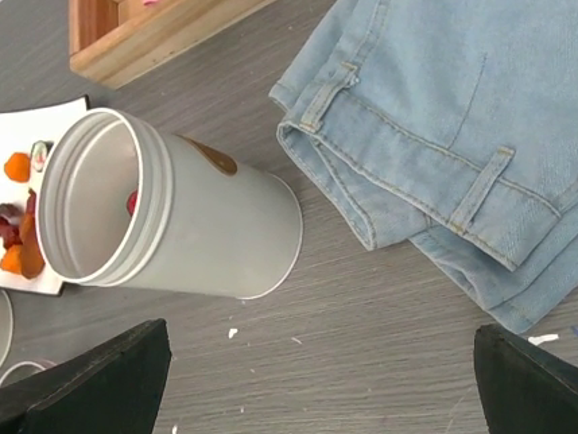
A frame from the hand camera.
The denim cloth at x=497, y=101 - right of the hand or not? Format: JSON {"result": true}
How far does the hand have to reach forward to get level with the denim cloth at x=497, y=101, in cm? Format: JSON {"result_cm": 21}
